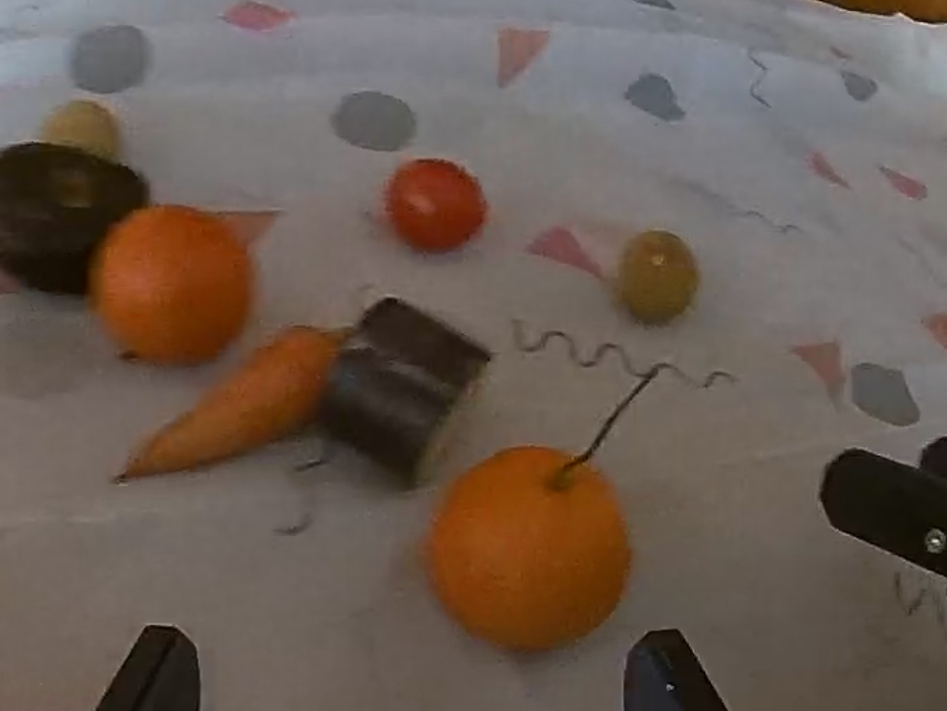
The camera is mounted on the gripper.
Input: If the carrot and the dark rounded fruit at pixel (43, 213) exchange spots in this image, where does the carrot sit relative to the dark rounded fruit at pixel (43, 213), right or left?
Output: Left
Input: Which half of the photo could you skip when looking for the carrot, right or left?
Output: Right
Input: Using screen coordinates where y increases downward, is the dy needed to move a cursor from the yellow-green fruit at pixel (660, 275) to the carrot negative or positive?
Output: Positive
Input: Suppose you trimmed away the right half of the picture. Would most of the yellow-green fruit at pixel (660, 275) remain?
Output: No
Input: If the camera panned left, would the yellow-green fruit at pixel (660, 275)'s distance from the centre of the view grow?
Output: Yes
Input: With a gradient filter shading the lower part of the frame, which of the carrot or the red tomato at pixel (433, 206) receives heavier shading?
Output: The carrot
